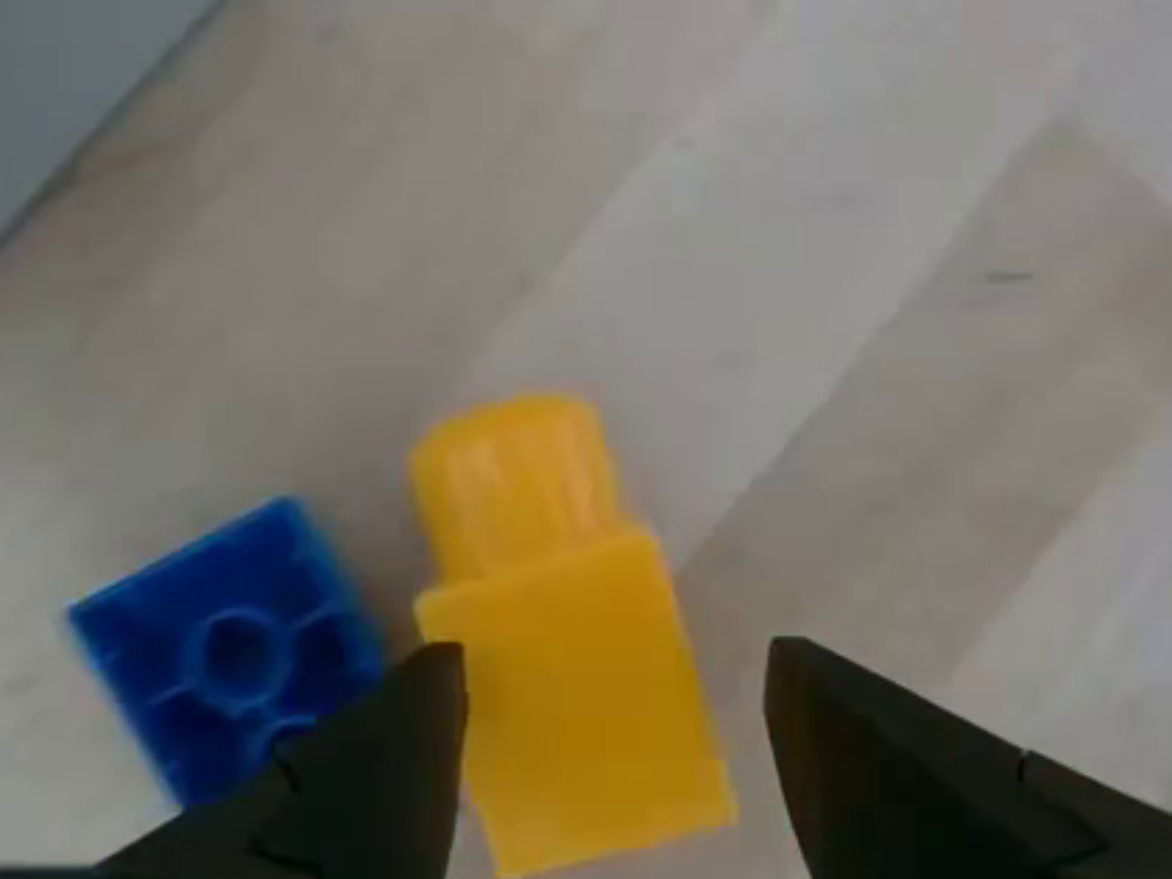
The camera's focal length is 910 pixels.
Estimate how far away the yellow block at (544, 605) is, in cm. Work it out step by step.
True span ≈ 5.7 cm
Edge pixels: (484, 404), (619, 850)
Apparent span = √((619 − 484)² + (850 − 404)²) = 466 px
Depth = focal length × true span ÷ apparent span = 910 × 5.7 ÷ 466 = 11.1 cm
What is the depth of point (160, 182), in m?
0.129
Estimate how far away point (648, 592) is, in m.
0.108
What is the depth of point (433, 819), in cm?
9.0
